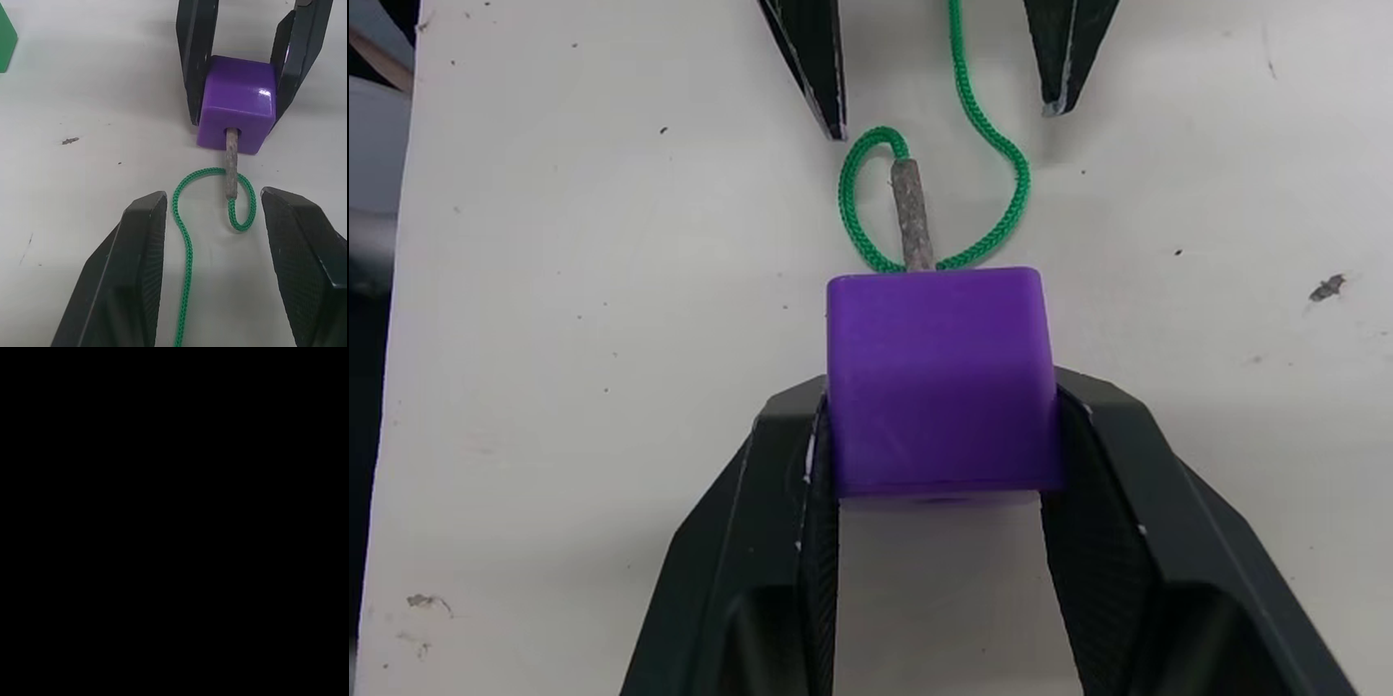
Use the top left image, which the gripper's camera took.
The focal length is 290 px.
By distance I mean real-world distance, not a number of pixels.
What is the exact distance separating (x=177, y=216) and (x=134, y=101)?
0.209 feet

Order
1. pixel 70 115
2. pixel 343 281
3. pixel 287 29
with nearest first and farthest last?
pixel 343 281
pixel 287 29
pixel 70 115

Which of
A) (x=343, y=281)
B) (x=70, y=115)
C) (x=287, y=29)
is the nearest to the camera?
(x=343, y=281)

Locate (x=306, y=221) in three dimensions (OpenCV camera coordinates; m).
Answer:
(0.033, 0.012, 0.068)

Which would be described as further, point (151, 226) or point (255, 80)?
point (255, 80)

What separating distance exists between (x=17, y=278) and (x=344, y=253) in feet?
0.348

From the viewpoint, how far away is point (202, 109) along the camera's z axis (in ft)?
0.360

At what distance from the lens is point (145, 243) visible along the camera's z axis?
2.64 inches

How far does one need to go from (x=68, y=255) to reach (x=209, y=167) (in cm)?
6.7

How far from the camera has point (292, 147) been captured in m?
0.131

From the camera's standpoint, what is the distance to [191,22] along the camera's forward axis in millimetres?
110

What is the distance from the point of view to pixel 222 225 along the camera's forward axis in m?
0.114

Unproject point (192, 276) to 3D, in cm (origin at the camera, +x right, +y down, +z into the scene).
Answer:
(0.7, 3.8, 10.5)

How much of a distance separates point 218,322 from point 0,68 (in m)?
0.160

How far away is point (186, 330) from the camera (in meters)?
0.096

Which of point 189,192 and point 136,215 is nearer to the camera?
point 136,215

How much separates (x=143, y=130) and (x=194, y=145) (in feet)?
0.083

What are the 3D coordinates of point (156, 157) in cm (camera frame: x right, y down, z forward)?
(-0.7, -0.7, 12.8)

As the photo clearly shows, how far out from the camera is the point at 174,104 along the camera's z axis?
14.2cm

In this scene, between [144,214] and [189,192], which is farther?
[189,192]

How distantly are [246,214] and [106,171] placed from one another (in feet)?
0.205

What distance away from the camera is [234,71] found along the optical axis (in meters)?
0.114

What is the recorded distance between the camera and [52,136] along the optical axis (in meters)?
0.134
